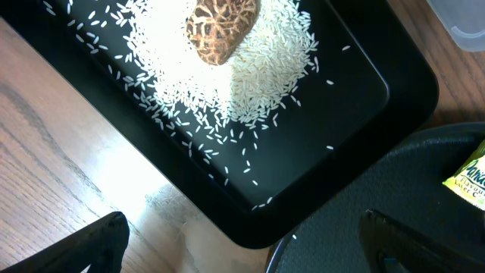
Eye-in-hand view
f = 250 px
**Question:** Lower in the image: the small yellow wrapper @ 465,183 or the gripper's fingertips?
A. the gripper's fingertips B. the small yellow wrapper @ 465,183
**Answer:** A. the gripper's fingertips

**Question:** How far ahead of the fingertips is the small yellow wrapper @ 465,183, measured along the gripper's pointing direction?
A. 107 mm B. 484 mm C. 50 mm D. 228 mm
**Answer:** A. 107 mm

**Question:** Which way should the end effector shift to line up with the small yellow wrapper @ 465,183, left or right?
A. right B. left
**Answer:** A. right

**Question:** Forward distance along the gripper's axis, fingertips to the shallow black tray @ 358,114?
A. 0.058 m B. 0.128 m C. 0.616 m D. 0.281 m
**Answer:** B. 0.128 m

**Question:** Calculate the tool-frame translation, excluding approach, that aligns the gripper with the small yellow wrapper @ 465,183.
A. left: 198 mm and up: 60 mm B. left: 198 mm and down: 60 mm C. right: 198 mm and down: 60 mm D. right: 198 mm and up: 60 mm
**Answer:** C. right: 198 mm and down: 60 mm

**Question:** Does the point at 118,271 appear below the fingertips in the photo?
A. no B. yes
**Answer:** B. yes

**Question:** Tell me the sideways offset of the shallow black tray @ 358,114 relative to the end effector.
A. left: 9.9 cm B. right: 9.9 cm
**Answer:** B. right: 9.9 cm

